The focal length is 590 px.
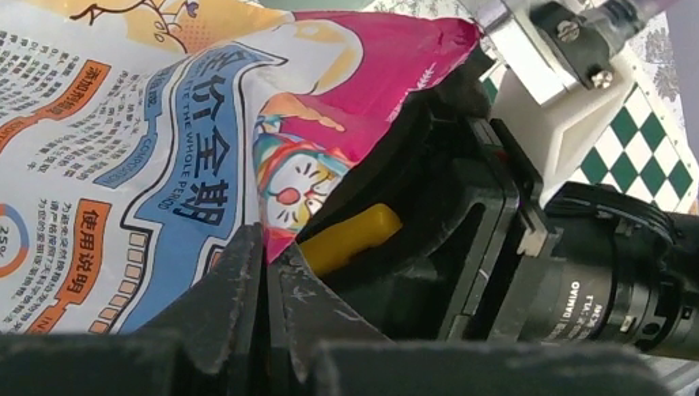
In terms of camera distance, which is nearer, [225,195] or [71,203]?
[225,195]

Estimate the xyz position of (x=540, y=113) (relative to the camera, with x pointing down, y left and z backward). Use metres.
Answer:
(-0.027, -0.059, -0.191)

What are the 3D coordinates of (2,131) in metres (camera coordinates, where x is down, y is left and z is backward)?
(-0.025, 0.131, -0.204)

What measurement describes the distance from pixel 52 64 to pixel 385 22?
0.132m

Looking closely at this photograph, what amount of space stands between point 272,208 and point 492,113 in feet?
0.396

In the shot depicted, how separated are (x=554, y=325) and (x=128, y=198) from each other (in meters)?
0.153

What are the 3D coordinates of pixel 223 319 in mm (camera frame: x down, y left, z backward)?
(18, 18, -85)

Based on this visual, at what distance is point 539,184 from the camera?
0.194 metres

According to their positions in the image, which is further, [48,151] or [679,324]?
[679,324]

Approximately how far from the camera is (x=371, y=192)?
23.4 centimetres

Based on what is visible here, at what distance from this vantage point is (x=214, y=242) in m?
0.150

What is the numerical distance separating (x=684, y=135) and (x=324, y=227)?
2.262ft

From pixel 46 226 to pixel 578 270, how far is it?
7.13 inches

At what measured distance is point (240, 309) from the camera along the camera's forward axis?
89 mm

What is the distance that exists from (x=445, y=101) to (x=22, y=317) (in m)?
0.168

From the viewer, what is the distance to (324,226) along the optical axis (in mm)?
236

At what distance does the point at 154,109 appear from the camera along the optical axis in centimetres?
19.0

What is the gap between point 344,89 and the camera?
6.82 inches

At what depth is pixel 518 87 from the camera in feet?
0.668

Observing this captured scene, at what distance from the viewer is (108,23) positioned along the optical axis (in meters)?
0.223

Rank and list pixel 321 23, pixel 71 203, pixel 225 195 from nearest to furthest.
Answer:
pixel 225 195, pixel 71 203, pixel 321 23

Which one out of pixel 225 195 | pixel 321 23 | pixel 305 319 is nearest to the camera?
pixel 305 319

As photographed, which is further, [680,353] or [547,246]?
[680,353]
